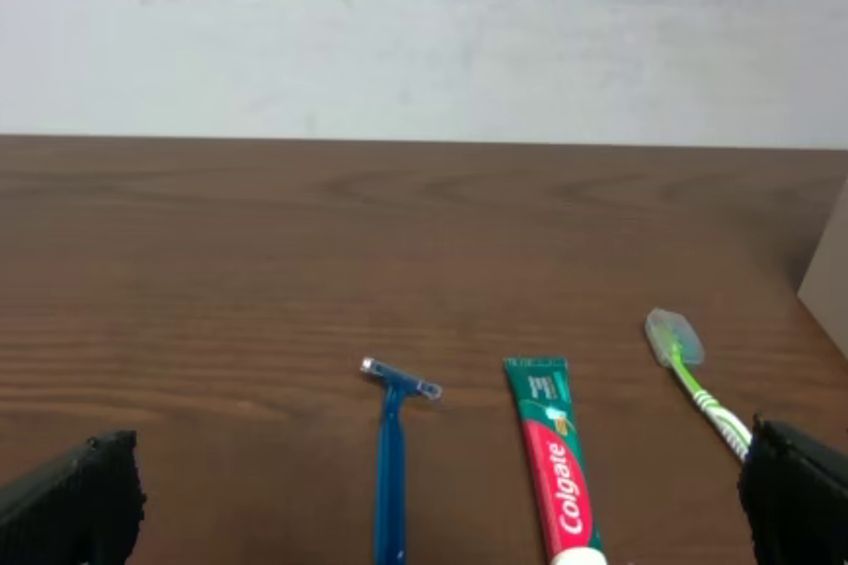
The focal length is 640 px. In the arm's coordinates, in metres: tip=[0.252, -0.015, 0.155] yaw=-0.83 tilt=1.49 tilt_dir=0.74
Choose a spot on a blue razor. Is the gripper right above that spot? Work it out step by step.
Blue razor: pixel (400, 382)
Going straight down, the gripper lands: below the image
Offset right in the image ≈ -0.003 m
Offset up in the image ≈ 0.186 m
Image right, in the arm's axes = (cos(yaw), sin(yaw)) = (cos(-0.83), sin(-0.83)) = (0.675, -0.738)
Image up, in the arm's axes = (-sin(yaw), cos(yaw)) = (0.738, 0.675)
Move = offset right × image right + offset up × image up = -0.003 × (0.675, -0.738) + 0.186 × (0.738, 0.675) = (0.135, 0.128) m
Goal = tip + move = (0.252, -0.015) + (0.135, 0.128) = (0.387, 0.113) m
Length of the move = √(0.135² + 0.128²) = 0.186 m
Lined up (within 0.02 m)? 0.186 ≥ 0.02, so no
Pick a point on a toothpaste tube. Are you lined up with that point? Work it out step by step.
Toothpaste tube: pixel (535, 373)
Going straight down, the gripper lands: below the image
Offset right in the image ≈ 0.069 m
Offset up in the image ≈ 0.191 m
Image right, in the arm's axes = (cos(yaw), sin(yaw)) = (cos(-0.83), sin(-0.83)) = (0.675, -0.738)
Image up, in the arm's axes = (-sin(yaw), cos(yaw)) = (0.738, 0.675)
Move = offset right × image right + offset up × image up = 0.069 × (0.675, -0.738) + 0.191 × (0.738, 0.675) = (0.188, 0.078) m
Goal = tip + move = (0.252, -0.015) + (0.188, 0.078) = (0.440, 0.063) m
Length of the move = √(0.188² + 0.078²) = 0.204 m
Lined up (within 0.02 m)? 0.204 ≥ 0.02, so no
